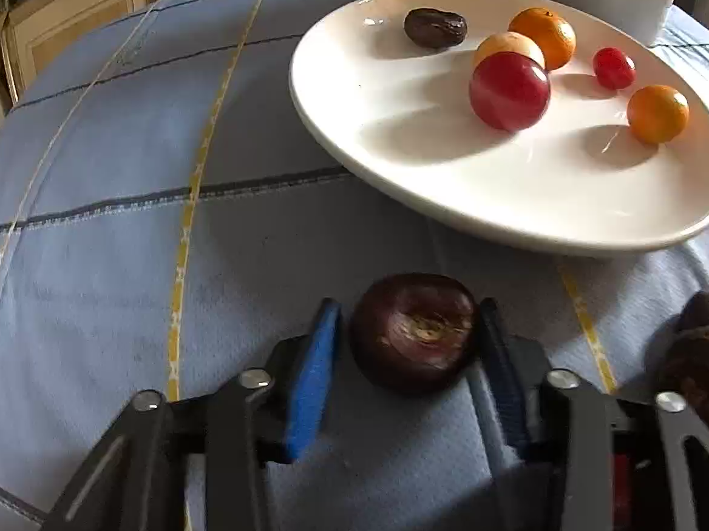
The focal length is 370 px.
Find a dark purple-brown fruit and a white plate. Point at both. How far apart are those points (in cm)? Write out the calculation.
Dark purple-brown fruit: pixel (413, 320), depth ~ 11.0 cm
White plate: pixel (572, 183), depth ~ 16.6 cm
Gap across the image ~ 9.0 cm
Depth gap = 16.6 - 11.0 = 5.6 cm
Total distance = sqrt(gap across the image**2 + depth gap**2) = sqrt(9.0**2 + 5.6**2) = 10.6 cm
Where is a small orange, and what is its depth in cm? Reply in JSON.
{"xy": [545, 27], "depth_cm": 20.4}
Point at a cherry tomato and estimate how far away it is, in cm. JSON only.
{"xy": [508, 85], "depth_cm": 16.2}
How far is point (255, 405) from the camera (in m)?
0.070
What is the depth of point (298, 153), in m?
0.181
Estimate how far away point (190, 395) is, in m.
0.107
